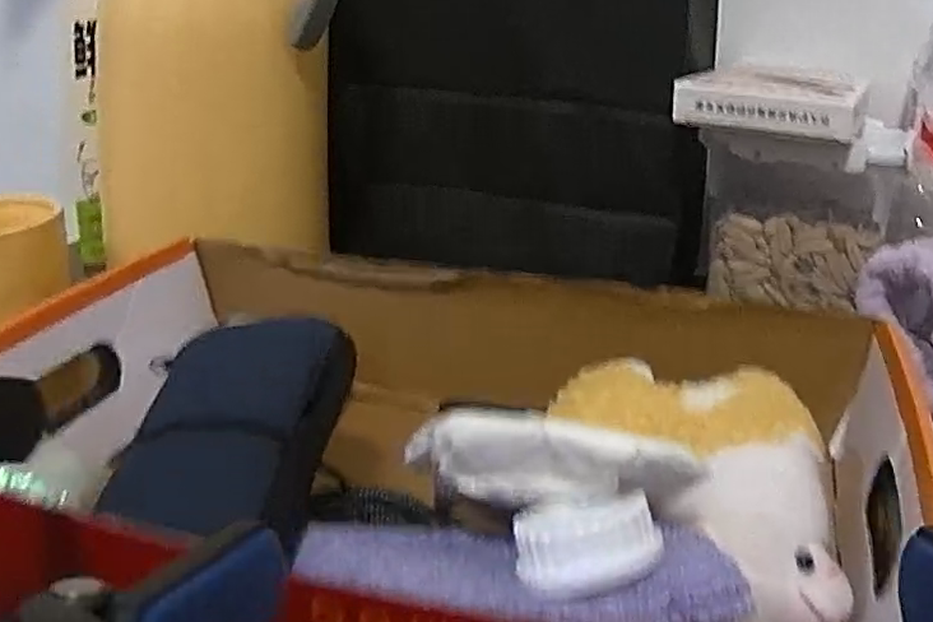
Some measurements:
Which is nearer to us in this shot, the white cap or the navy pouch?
the white cap
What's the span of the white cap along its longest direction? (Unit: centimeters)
4 centimetres
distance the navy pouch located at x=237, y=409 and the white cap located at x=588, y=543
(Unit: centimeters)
12 centimetres
